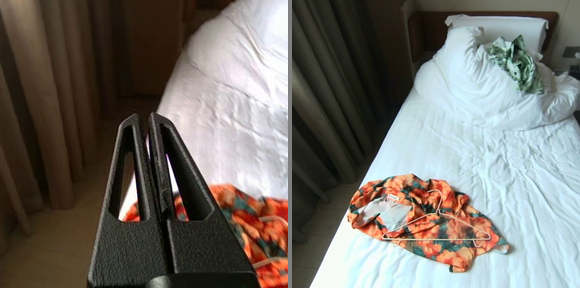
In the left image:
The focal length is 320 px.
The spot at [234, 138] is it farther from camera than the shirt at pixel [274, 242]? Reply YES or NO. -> YES
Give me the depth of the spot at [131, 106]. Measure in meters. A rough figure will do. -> roughly 2.34 m
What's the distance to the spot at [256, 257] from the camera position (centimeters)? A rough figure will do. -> roughly 70 cm
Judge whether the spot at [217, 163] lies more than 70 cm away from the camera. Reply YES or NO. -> YES
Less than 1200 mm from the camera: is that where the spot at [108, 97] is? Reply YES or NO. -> NO
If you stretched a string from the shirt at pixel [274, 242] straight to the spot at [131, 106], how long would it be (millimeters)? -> roughly 1721 mm
